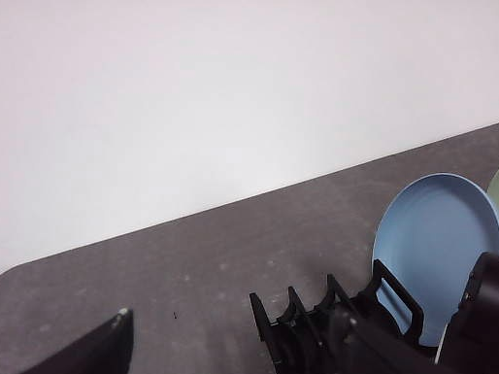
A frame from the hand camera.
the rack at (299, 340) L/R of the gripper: Right
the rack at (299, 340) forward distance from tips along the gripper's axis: 14.0 inches
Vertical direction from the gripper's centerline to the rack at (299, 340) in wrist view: Down
